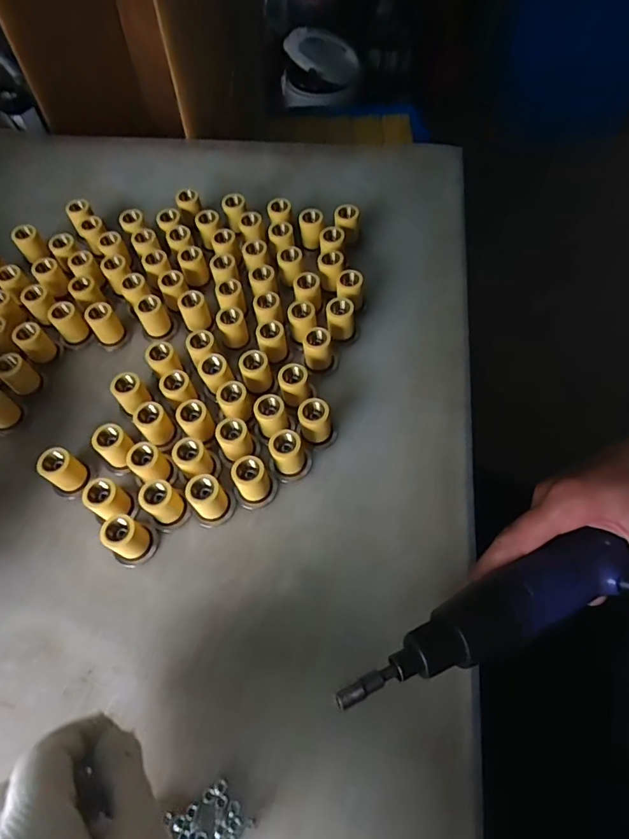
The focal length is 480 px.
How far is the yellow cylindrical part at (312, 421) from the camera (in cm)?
35.1
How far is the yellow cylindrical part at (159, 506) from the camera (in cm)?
32.8
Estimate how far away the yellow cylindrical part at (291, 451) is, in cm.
33.8
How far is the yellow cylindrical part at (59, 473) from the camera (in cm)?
34.5
